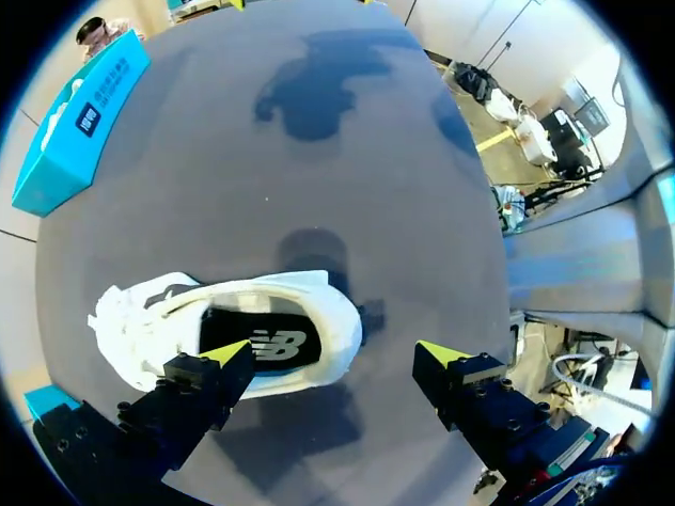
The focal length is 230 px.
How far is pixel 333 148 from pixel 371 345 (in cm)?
22.1

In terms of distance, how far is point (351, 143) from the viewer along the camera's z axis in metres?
0.249

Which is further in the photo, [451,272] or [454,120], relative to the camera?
[454,120]

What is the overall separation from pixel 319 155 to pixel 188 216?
165mm

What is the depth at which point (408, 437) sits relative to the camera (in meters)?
0.201

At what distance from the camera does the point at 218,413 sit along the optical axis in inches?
2.32

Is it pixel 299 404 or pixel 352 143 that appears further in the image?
pixel 352 143

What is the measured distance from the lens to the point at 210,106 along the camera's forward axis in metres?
0.237

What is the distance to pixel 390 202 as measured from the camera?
0.794 ft

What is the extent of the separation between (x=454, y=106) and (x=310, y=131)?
10.28 inches

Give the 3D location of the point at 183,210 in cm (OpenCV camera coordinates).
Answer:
(-17.6, -4.9, 21.1)

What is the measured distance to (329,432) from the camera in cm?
19.3

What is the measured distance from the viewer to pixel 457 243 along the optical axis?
24.6cm

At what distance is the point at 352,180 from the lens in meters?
0.240

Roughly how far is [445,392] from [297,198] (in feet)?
0.700

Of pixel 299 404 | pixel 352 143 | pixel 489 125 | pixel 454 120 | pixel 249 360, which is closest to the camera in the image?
pixel 249 360

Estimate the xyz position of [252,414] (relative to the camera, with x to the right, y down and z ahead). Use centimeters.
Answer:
(-9.2, 17.6, 18.7)

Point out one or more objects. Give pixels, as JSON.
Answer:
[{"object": "white shoe", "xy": [144, 329]}]
